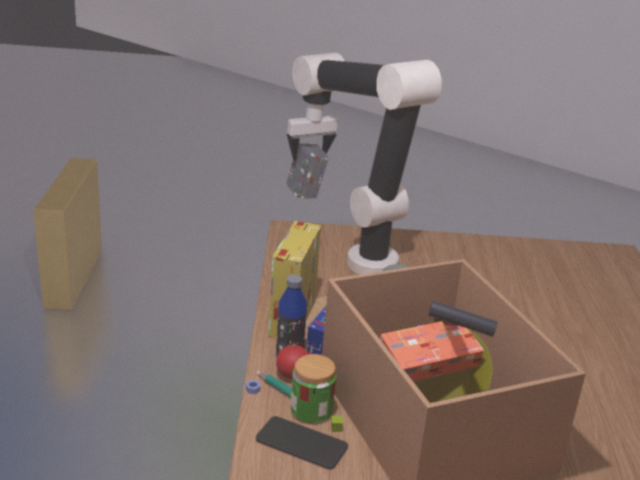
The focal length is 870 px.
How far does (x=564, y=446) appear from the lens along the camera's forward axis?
4.971 feet

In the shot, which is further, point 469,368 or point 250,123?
point 250,123

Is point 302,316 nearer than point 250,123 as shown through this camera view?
Yes

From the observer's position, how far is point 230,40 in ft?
18.86

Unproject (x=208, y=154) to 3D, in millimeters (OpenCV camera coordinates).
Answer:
(-586, -449, 4550)

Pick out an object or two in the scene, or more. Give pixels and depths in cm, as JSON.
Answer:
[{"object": "bottle", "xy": [291, 315], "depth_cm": 172.6}]

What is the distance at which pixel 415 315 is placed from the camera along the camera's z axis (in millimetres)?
1776

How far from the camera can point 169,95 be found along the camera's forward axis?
17.476 ft

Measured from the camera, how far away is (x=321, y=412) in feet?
5.27

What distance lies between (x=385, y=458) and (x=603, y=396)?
0.53 meters

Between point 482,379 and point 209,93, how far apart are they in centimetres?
414.7

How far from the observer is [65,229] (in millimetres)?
3017

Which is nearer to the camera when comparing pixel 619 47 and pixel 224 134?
pixel 619 47

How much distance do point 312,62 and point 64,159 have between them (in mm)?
2560

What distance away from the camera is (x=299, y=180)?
2.33 m

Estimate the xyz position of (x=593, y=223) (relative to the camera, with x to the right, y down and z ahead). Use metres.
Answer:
(1.303, -0.079, 4.124)

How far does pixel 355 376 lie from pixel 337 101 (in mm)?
3990

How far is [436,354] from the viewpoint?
1533mm
